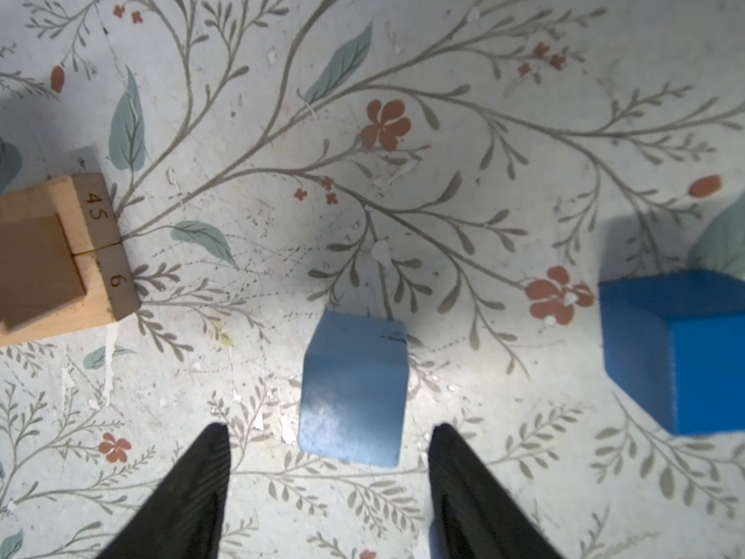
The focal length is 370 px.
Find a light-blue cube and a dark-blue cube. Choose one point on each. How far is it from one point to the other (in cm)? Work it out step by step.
Light-blue cube: pixel (354, 368), depth ≈ 10.0 cm
Dark-blue cube: pixel (710, 343), depth ≈ 8.6 cm
Gap across the image ≈ 8.4 cm
Depth gap = 10.0 − 8.6 = 1.4 cm
Distance = √(gap across the image² + depth gap²) = √(8.4² + 1.4²) = 8.5 cm
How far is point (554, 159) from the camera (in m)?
0.112
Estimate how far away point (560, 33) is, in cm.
10.6
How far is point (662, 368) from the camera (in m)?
0.092
